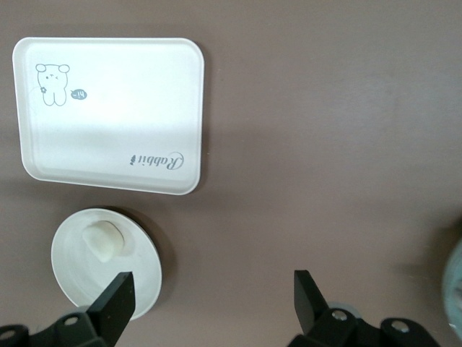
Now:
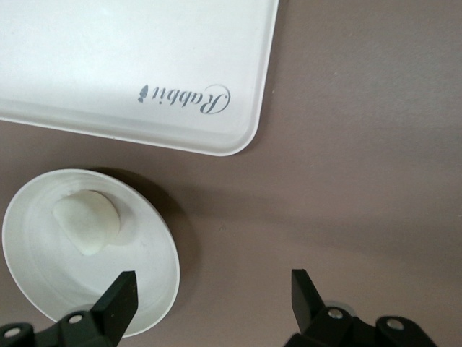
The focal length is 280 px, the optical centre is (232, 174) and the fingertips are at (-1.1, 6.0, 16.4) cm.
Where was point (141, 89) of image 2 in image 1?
[131, 157]
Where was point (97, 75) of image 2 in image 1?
[105, 151]
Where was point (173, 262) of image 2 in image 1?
[157, 266]
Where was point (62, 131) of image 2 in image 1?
[86, 185]
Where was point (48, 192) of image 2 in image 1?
[79, 223]
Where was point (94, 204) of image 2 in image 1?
[106, 230]
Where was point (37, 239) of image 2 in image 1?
[72, 255]
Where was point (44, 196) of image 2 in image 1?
[76, 226]
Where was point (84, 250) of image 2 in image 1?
[101, 259]
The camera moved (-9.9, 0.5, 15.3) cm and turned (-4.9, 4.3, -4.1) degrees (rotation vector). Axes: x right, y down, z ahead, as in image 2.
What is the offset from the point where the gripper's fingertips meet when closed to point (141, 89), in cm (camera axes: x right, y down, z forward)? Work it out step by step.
Same point in image 1: (131, 157)
Lens distortion: small
With the camera's turn undone = (131, 157) rotated by (4.9, -4.3, 4.1) degrees = (108, 124)
Disparity in y = 124 - 89 = 35 px
Pixels from centre = 124 - 174 = -50 px
Depth = (focal length * move down - pixels from centre * move ahead) / disparity = (280 * 0.5 - (-50) * 15.3) / 35 = (140 - (-765)) / 35 = 905 / 35 = 25.9 cm
Right of the camera = (x - centre x) * depth / focal length = (141 - 232) * 25.9 / 280 = -8.4 cm
Down from the camera = (y - centre y) * depth / focal length = (89 - 174) * 25.9 / 280 = -7.9 cm
Offset = (right, down, depth) - fingertips = (-8.4, -7.9, 25.9) - (-1.1, 6.0, 16.4) = (-7.3, -13.9, 9.5) cm
Is that point where the fingertips would close? no
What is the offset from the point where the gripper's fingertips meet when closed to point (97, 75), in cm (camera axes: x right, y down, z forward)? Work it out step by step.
Same point in image 1: (105, 151)
Lens distortion: small
With the camera's turn undone = (105, 151) rotated by (4.9, -4.3, 4.1) degrees = (80, 115)
Disparity in y = 115 - 75 = 40 px
Pixels from centre = 115 - 174 = -59 px
Depth = (focal length * move down - pixels from centre * move ahead) / disparity = (280 * 0.5 - (-59) * 15.3) / 40 = (140 - (-902.7)) / 40 = 1042.7 / 40 = 26.1 cm
Right of the camera ≈ -12.7 cm
Down from the camera ≈ -9.3 cm
Offset = (right, down, depth) - fingertips = (-12.7, -9.3, 26.1) - (-1.1, 6.0, 16.4) = (-11.6, -15.3, 9.7) cm
Is that point where the fingertips would close? no
